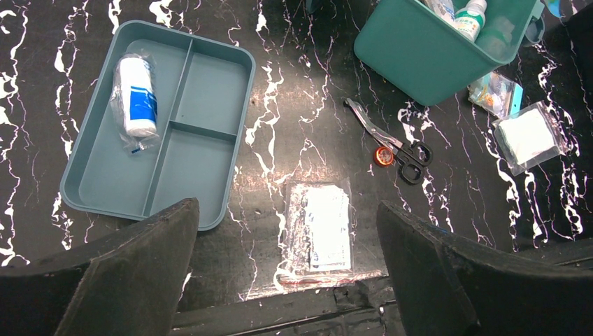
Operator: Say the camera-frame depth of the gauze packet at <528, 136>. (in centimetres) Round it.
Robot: Approx. 46 centimeters.
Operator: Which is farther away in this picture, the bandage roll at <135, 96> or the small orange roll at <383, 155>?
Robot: The small orange roll.
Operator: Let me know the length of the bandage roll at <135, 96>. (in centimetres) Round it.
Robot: Approx. 11 centimeters.
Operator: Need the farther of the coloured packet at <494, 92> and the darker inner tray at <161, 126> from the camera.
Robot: The coloured packet.
